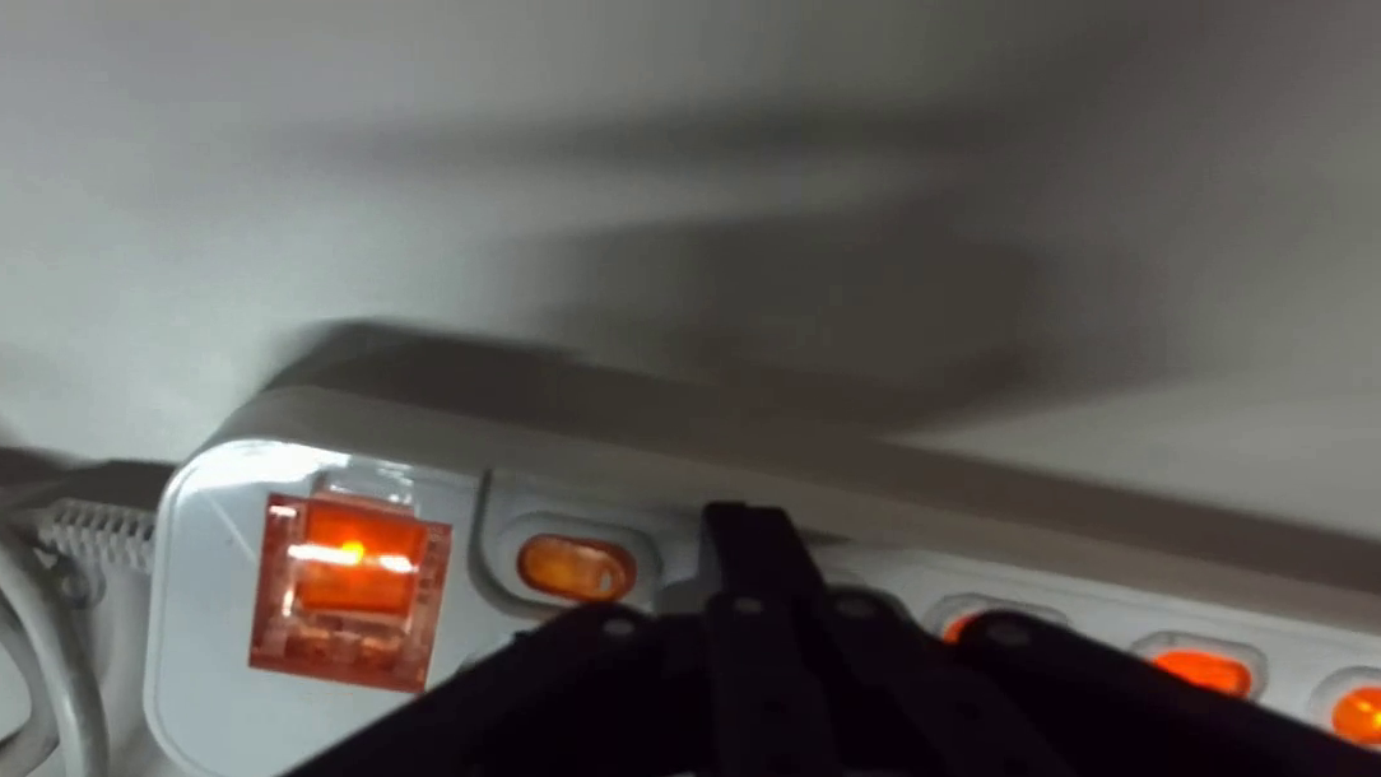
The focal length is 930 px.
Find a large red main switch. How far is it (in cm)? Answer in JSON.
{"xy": [349, 592], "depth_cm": 17.2}
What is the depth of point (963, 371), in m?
0.201
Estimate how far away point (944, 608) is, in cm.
18.1
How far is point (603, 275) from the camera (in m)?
0.192
